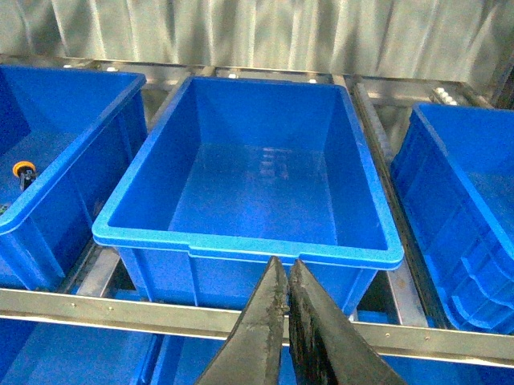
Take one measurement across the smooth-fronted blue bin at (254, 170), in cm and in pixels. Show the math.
Physical size ≈ 32.3 cm
Edges: (117, 187), (386, 202)
Apparent size = √((386 - 117)² + (202 - 187)²) = 269 px
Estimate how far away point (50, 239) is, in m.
0.40
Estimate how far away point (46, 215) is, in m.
0.39
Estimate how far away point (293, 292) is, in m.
0.08
